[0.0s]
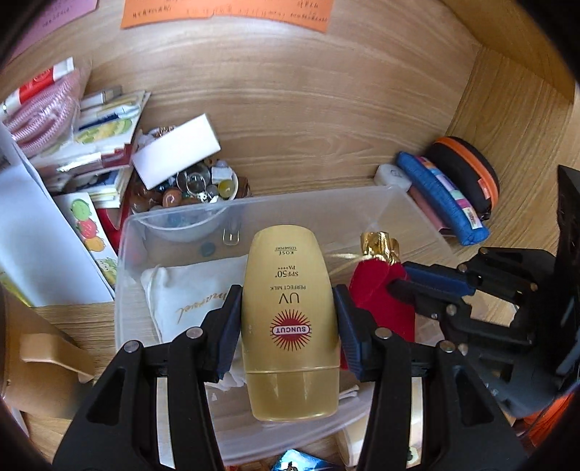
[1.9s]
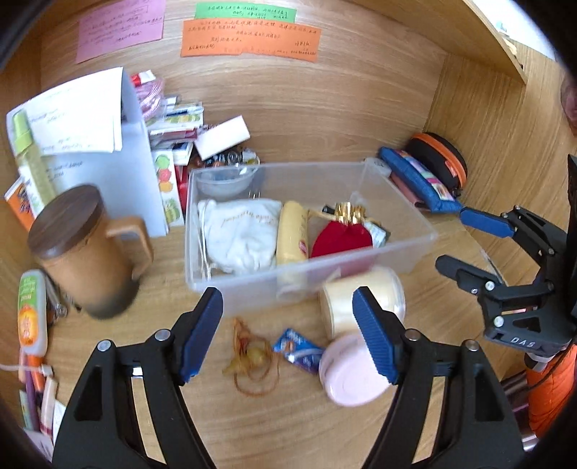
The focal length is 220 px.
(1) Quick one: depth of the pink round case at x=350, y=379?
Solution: 130 mm
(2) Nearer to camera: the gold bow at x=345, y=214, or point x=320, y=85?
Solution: the gold bow at x=345, y=214
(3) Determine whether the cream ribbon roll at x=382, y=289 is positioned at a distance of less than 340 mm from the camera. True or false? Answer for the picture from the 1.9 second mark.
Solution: true
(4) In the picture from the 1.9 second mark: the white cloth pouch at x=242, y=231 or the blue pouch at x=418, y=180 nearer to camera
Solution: the white cloth pouch
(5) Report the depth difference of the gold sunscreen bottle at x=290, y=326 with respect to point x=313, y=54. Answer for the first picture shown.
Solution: -90 mm
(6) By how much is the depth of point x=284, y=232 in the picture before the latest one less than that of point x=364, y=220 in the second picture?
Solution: 131 mm
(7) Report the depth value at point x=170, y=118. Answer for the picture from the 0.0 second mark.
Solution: 182 mm
